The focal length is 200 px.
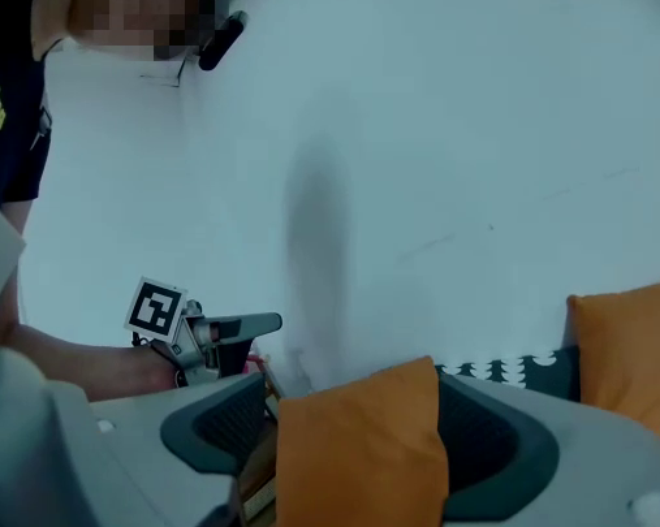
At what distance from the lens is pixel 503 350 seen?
291 mm

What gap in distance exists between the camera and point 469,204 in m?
0.298

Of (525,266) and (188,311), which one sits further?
(525,266)

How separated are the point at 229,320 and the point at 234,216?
27.33 inches

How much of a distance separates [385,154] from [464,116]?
168 mm

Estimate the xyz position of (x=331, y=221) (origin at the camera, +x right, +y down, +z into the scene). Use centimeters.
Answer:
(0.2, -10.6, 50.0)

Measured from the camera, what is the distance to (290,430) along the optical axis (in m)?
0.354

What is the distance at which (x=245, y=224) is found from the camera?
76.2cm

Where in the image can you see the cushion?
(358,487)

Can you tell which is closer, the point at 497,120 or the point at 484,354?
the point at 497,120

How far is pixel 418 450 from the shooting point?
0.225 metres

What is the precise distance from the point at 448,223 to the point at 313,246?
354 mm

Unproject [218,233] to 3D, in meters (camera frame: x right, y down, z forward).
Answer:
(-0.564, -0.156, 0.938)

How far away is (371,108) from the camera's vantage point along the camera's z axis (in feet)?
1.202

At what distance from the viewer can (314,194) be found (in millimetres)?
514

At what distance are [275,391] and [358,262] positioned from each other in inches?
20.85

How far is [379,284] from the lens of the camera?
0.451 m

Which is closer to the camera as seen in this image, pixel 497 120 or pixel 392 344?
pixel 497 120
